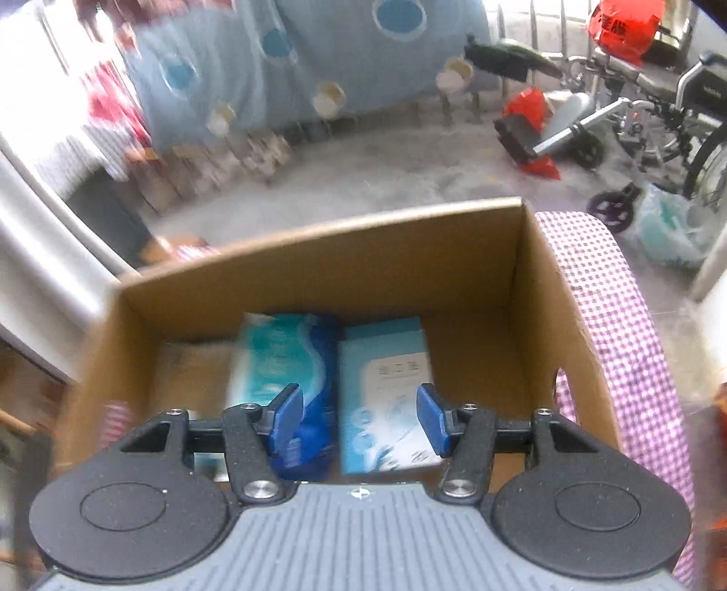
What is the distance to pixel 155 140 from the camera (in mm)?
1420

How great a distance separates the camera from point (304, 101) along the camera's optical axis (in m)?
1.300

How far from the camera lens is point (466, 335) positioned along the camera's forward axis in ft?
0.870

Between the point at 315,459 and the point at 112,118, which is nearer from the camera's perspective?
the point at 315,459

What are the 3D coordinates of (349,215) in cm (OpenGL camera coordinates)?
(-4.3, 33.1, -113.7)

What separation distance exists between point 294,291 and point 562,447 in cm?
22.6

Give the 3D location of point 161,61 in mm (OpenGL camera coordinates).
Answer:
(-953, 1190, -1064)

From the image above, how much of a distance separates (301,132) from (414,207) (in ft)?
2.605

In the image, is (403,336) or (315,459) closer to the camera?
(315,459)

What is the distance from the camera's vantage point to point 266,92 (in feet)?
4.114

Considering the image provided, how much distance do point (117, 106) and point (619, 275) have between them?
6.804 ft

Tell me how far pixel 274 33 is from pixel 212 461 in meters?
1.517

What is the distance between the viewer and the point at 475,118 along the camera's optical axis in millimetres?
1340

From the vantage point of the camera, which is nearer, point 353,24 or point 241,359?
point 241,359

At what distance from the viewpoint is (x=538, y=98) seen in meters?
0.889

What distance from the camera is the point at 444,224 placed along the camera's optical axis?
0.688 feet

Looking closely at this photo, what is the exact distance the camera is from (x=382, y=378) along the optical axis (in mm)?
242
